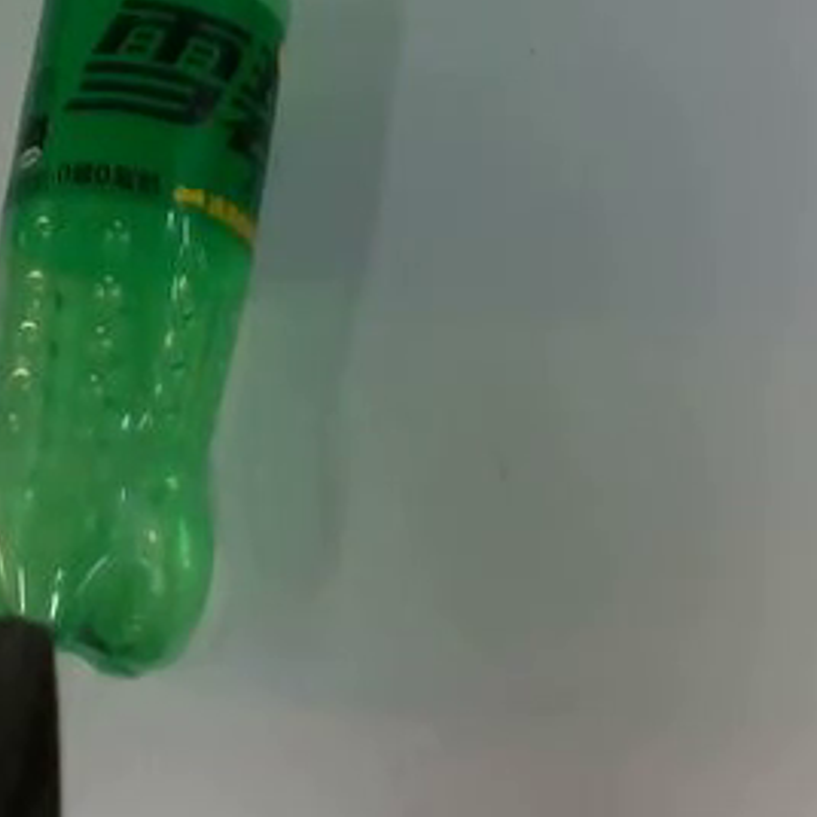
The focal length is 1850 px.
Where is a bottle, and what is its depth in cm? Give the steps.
Location: (74, 525)
Edge pixels: (13, 162), (258, 212)
Apparent span = √((258 − 13)² + (212 − 162)²) = 250 px
Physical span ≈ 5.8 cm
Distance from the camera = focal length × physical span ÷ apparent span = 1850 × 5.8 ÷ 250 = 42.9 cm
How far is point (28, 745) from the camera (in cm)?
9.6
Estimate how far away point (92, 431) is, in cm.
40.2
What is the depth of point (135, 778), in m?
0.427
